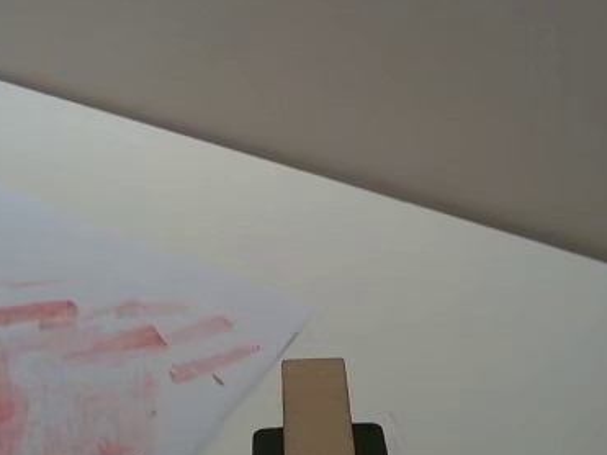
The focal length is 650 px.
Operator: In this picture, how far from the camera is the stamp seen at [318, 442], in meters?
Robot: 0.152 m.
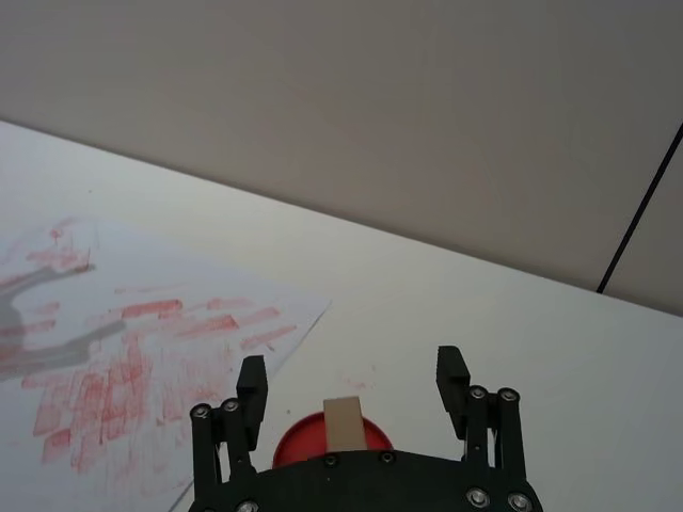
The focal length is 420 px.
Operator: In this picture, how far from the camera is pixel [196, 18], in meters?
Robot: 0.427 m.
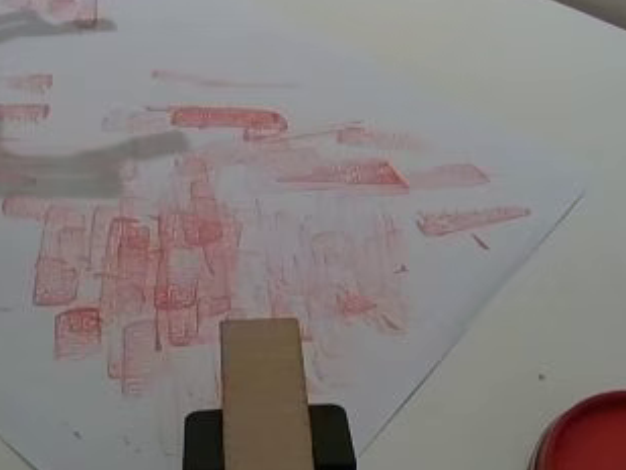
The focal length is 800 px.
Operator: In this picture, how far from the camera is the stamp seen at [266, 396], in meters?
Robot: 0.161 m.
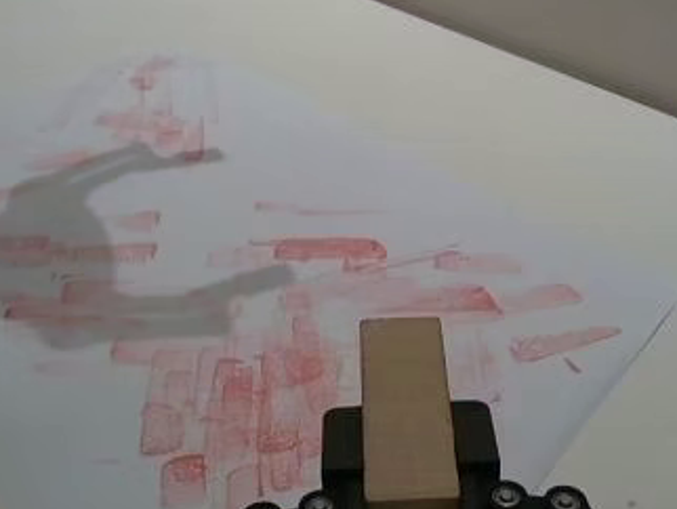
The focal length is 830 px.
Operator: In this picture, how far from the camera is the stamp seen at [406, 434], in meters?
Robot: 0.157 m.
